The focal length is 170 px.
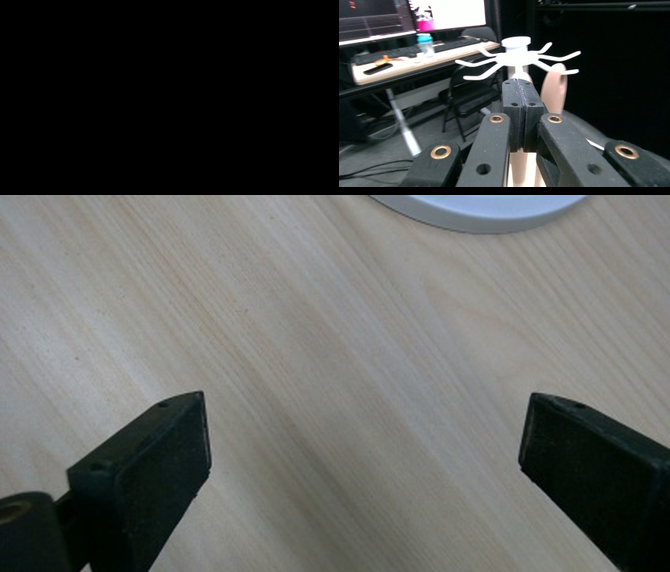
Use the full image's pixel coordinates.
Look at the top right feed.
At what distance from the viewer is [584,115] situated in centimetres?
141.7

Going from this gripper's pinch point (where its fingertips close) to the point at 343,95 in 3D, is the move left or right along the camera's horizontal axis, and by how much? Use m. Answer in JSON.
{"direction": "left", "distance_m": 0.734}

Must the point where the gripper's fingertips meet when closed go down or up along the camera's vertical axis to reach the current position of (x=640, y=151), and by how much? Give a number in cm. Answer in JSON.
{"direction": "down", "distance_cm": 1.8}

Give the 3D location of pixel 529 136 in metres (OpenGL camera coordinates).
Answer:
(0.014, -0.023, -0.090)

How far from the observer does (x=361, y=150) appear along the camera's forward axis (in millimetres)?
1455

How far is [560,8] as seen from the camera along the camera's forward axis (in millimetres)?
1183

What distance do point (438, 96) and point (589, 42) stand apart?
1211mm

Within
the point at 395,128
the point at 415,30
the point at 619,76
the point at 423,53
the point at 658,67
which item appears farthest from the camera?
the point at 395,128

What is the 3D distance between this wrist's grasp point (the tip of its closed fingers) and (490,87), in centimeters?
135.2

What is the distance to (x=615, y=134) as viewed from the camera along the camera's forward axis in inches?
49.74

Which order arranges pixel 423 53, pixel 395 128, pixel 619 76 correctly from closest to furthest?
pixel 619 76, pixel 423 53, pixel 395 128

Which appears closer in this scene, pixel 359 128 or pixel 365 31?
pixel 365 31

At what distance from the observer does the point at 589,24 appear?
1117mm

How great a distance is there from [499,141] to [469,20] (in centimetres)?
173.3

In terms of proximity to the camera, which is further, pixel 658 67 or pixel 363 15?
pixel 363 15

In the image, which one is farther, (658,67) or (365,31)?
(365,31)

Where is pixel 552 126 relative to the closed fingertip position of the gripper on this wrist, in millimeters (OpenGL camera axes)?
(11, -12, 39)

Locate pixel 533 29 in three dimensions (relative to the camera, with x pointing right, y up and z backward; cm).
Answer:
(24.0, 52.8, -138.3)

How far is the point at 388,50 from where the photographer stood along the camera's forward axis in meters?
1.311

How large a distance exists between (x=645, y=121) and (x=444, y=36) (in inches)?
69.23

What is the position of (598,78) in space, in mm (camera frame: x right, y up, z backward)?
(673, 110, -1206)

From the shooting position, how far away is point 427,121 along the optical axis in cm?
176.7

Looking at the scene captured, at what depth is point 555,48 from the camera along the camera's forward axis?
139.1 cm

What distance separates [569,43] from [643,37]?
44.8 centimetres

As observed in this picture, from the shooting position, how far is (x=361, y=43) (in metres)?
1.166

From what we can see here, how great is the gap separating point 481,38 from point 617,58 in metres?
1.149

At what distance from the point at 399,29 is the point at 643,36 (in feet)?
5.322
